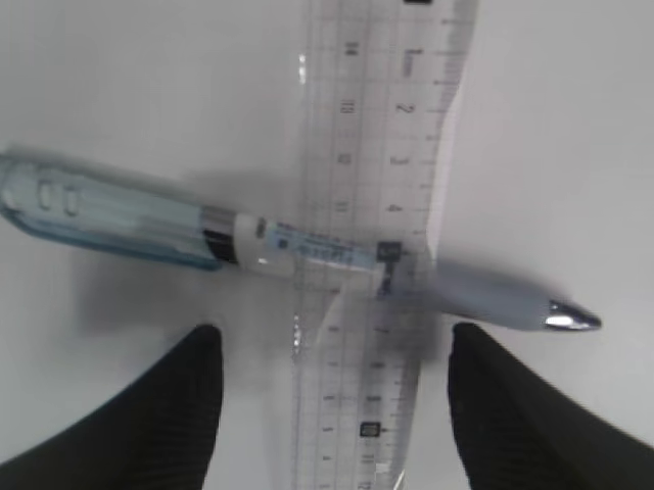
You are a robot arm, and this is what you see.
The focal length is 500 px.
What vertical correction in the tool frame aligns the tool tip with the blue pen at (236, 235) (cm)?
Up: 3.4 centimeters.
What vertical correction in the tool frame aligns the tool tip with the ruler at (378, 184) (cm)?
Up: 4.4 centimeters.
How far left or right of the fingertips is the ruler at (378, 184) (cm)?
Right: 0.8 centimeters.
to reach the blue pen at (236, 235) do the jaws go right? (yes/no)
No.
